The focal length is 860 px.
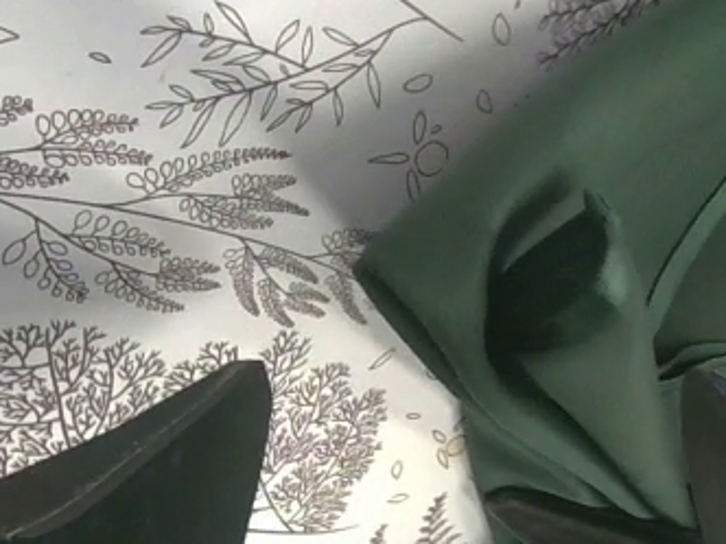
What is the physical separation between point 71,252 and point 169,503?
58 millimetres

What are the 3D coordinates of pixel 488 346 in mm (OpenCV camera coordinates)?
(25, 14, 165)

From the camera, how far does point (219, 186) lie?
156mm

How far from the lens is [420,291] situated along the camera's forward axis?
15.6 cm

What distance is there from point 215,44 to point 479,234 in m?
0.056

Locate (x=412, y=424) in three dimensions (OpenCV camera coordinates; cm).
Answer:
(1.3, 4.0, 22.3)

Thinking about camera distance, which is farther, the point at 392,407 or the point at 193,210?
the point at 392,407

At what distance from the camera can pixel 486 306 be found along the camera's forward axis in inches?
6.37

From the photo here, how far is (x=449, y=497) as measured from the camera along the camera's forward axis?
0.250 m

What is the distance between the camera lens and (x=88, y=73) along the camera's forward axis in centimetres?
13.5

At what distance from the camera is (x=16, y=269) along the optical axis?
0.479 feet

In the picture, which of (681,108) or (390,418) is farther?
(390,418)

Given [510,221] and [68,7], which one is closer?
[68,7]

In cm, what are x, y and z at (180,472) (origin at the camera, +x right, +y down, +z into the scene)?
(-2.2, 2.5, 11.1)

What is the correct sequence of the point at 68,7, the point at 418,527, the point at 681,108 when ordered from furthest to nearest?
1. the point at 418,527
2. the point at 681,108
3. the point at 68,7

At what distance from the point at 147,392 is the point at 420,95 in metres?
0.078

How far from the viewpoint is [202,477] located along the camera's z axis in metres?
0.118

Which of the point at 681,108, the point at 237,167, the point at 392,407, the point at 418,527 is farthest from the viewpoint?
the point at 418,527

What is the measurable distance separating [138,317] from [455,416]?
10.0 centimetres

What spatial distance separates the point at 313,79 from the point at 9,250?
2.24 inches

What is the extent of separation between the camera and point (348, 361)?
0.197 metres

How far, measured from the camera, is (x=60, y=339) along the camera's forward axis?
157 millimetres

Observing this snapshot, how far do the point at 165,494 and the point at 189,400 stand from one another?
0.071 ft
